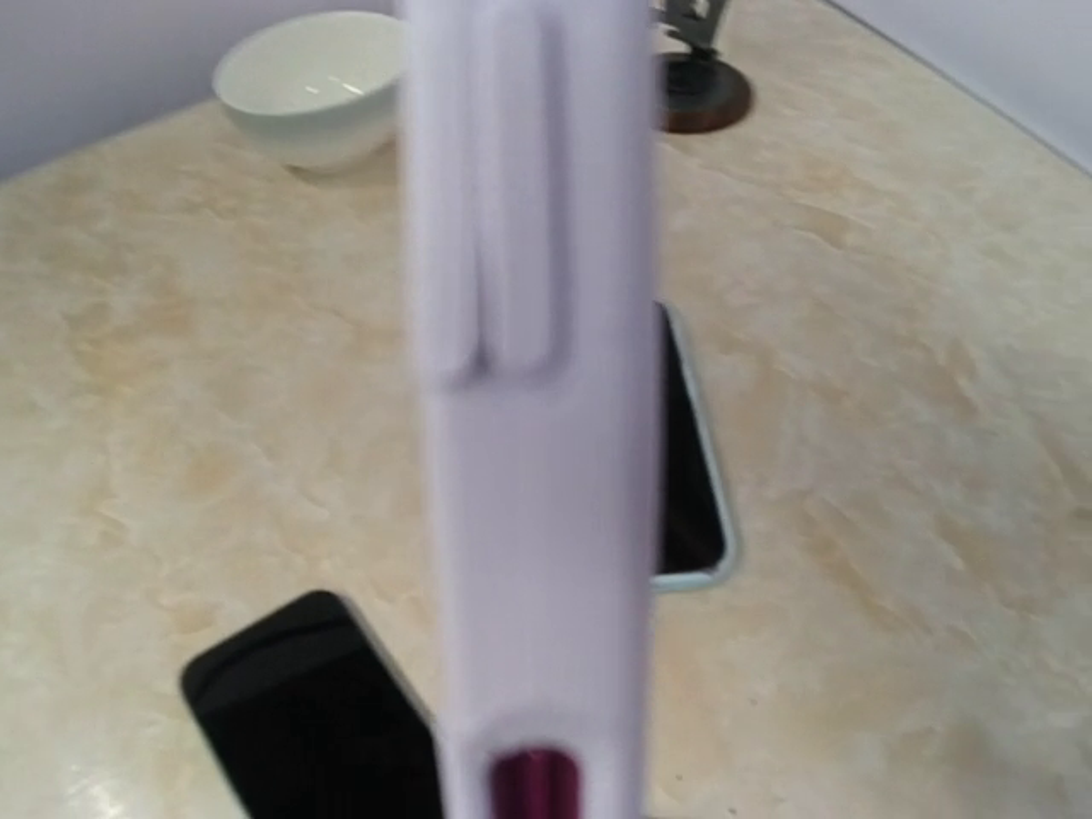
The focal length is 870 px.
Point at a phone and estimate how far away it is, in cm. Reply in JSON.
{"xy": [316, 732], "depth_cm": 29.1}
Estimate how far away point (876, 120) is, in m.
0.525
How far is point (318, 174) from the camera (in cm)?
50.8
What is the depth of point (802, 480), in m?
0.359
